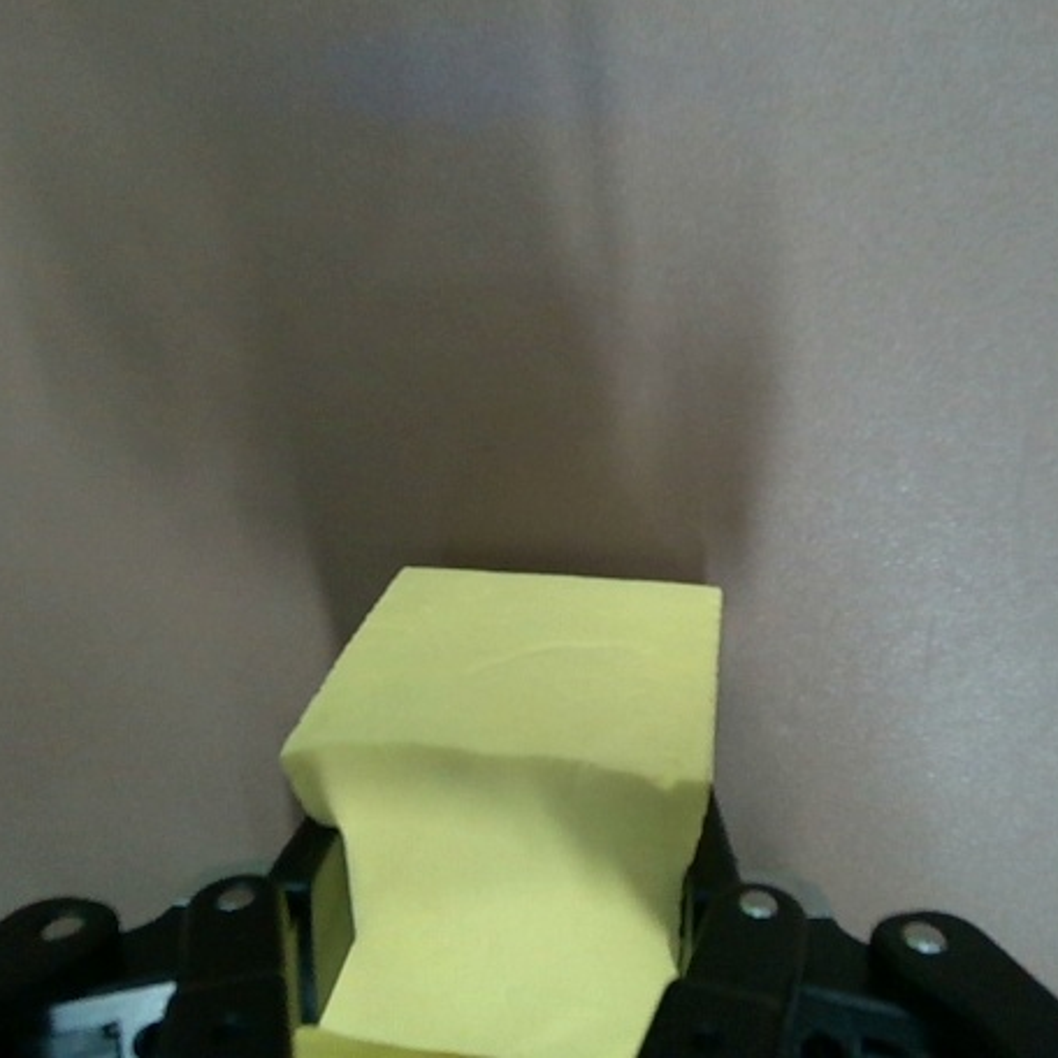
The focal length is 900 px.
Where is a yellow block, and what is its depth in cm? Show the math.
Position in the image: (506, 738)
Endpoints: (306, 809), (698, 830)
Size in the image = √((698 - 306)² + (830 - 809)²) = 393 px
Actual size ≈ 5.7 cm
Distance from the camera = focal length · actual size / size in the image = 900 · 5.7 / 393 = 13.1 cm
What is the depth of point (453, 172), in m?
0.161
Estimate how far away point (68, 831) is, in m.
0.224
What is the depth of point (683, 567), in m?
0.180
